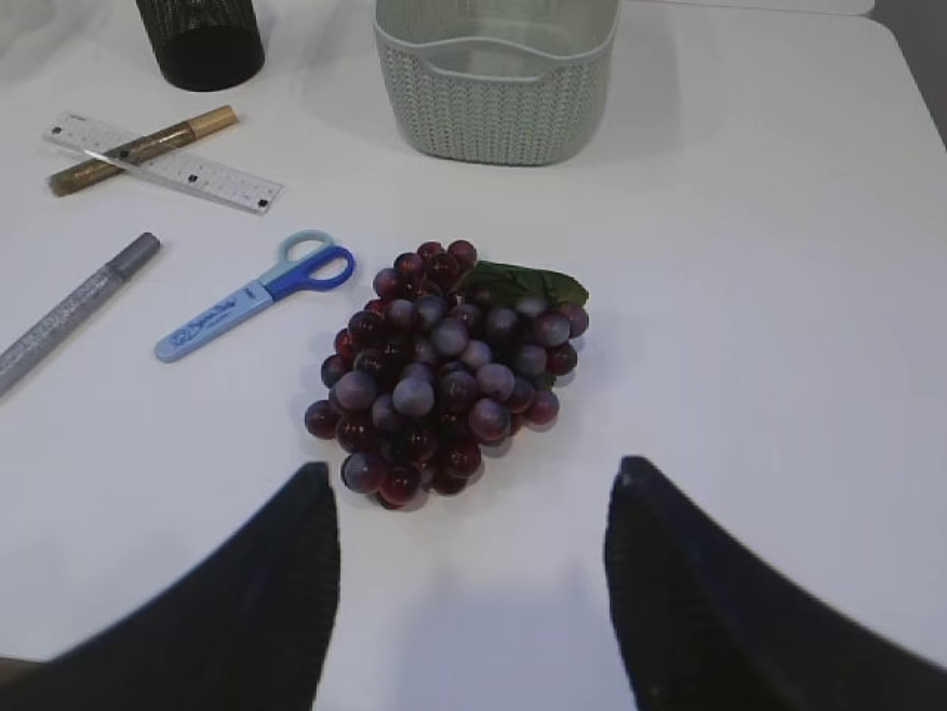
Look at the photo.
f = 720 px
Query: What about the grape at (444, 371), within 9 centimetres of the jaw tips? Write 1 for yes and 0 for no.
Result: 0
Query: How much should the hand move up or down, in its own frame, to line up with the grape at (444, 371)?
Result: down by 8.6 centimetres
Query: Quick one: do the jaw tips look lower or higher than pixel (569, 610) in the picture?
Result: higher
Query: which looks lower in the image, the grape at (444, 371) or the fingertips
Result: the fingertips
